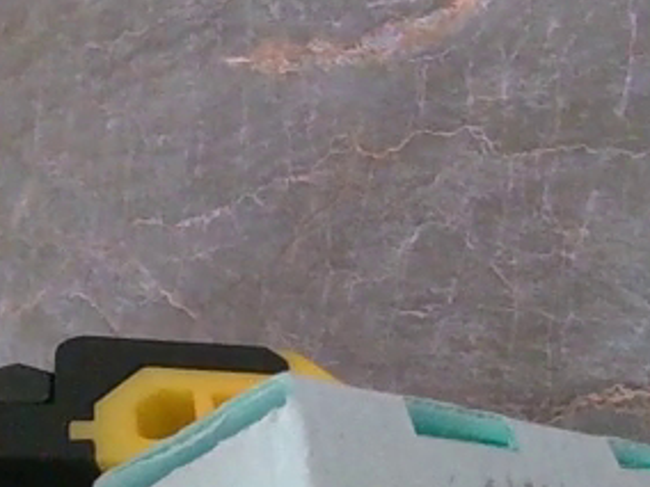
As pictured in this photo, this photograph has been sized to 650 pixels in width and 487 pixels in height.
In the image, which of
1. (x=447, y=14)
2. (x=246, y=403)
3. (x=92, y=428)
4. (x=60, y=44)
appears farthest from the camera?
(x=60, y=44)

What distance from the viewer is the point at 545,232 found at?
19.8 cm

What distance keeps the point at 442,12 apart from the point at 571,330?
0.295 feet

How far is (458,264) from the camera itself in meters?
0.214

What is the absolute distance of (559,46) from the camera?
0.203 m

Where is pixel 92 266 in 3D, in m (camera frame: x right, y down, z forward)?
(-0.087, 0.009, 0.340)

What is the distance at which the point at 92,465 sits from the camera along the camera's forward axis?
0.134 metres

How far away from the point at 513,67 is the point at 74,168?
0.681 feet

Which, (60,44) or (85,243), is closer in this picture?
(85,243)

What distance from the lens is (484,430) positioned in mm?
104

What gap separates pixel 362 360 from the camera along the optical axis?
23.1cm

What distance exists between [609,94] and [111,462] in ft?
0.419

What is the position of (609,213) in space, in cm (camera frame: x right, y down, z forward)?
(5.9, -0.6, 18.7)

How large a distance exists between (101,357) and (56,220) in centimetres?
23.3

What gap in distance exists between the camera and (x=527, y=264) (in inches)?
7.87

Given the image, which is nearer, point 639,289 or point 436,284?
point 639,289

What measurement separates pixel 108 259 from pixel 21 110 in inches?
4.40

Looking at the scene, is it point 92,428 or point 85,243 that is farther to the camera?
point 85,243

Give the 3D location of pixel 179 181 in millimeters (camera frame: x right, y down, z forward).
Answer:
(-49, -20, 306)

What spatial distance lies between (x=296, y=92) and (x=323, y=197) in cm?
3.6

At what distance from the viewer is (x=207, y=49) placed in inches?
12.07

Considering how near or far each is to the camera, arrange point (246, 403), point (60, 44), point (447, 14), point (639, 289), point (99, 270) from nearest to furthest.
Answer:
point (246, 403)
point (639, 289)
point (447, 14)
point (99, 270)
point (60, 44)

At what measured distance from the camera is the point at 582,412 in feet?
0.601
